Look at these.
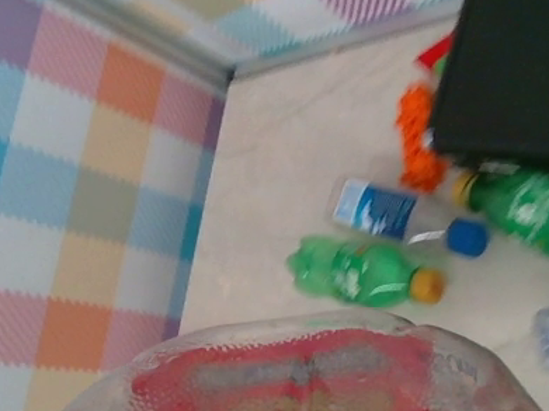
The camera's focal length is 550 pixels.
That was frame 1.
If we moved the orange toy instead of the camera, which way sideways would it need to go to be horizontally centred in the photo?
Left.
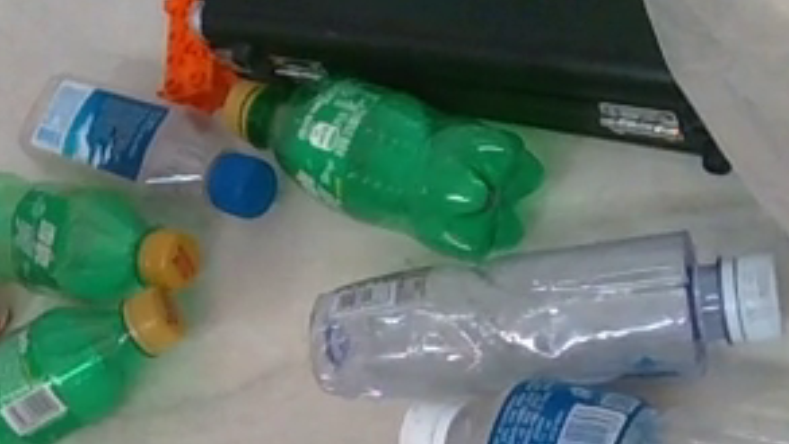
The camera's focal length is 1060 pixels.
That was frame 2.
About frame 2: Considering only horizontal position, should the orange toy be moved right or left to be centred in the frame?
Right.
